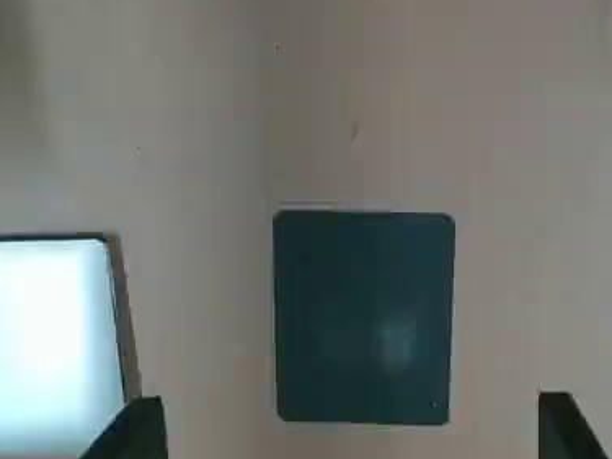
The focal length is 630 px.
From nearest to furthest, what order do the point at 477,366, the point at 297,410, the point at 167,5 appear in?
the point at 167,5, the point at 477,366, the point at 297,410

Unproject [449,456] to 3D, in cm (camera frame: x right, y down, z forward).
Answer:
(13.9, 21.8, 61.3)

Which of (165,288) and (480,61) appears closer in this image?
(480,61)

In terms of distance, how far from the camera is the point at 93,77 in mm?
575

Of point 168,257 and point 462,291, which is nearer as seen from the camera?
point 462,291

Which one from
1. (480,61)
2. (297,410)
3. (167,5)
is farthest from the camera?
(297,410)

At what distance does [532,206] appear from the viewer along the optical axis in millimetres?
538

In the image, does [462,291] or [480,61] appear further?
[462,291]

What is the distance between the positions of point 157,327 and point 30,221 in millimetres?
152

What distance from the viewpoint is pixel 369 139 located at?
54.7cm

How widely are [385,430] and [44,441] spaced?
13.18 inches

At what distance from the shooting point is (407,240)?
0.564m

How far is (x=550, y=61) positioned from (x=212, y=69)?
291 millimetres

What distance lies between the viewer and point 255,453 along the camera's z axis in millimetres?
646

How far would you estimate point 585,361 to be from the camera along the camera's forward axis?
1.857ft

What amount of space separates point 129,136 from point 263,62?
139 mm

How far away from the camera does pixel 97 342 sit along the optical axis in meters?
0.635

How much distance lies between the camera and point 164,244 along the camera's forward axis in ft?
1.986

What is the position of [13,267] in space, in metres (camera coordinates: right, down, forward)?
(-0.268, 0.033, 0.630)

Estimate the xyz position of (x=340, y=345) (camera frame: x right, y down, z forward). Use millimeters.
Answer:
(34, 107, 601)

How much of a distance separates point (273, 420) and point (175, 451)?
0.105 m

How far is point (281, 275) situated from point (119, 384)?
193 mm

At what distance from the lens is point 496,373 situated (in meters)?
0.583
